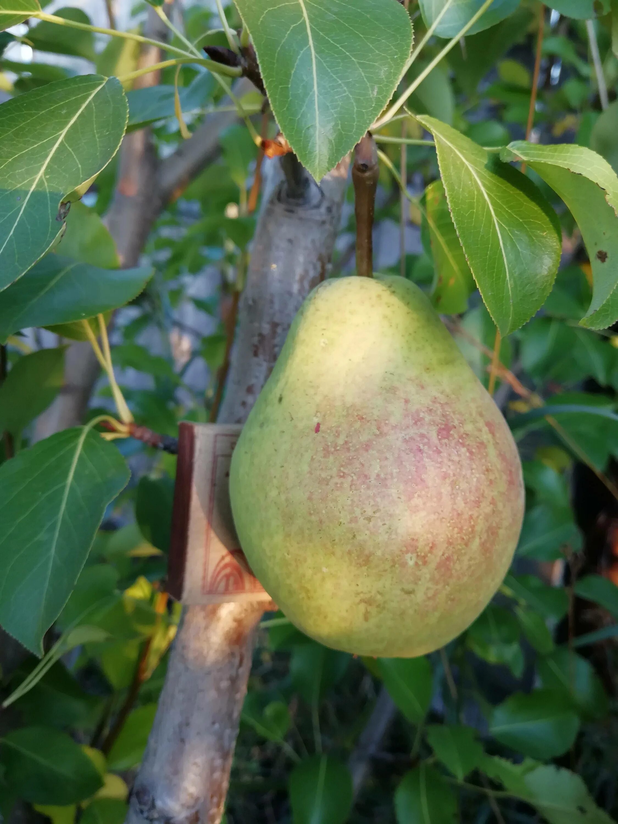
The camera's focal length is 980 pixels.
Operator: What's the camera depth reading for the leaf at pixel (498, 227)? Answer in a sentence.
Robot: Looking through the camera, the leaf at pixel (498, 227) is about 25.4 cm away.
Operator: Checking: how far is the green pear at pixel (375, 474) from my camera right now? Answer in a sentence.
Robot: The range from the camera to the green pear at pixel (375, 474) is 26.1 cm.
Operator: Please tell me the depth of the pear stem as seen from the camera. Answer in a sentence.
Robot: The distance between the lens and the pear stem is 28.0 cm.
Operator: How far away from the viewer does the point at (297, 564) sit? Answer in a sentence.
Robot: The camera is separated from the point at (297, 564) by 26.7 cm.
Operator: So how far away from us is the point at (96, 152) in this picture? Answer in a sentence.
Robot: Looking through the camera, the point at (96, 152) is about 25.2 cm away.
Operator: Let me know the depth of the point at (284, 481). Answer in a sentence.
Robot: As far as I can tell, the point at (284, 481) is 26.9 cm from the camera.
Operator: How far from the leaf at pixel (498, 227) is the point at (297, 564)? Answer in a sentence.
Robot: The estimated distance from the leaf at pixel (498, 227) to the point at (297, 564) is 10.4 cm.
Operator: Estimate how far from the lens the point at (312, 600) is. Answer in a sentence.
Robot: The point at (312, 600) has a depth from the camera of 27.0 cm.
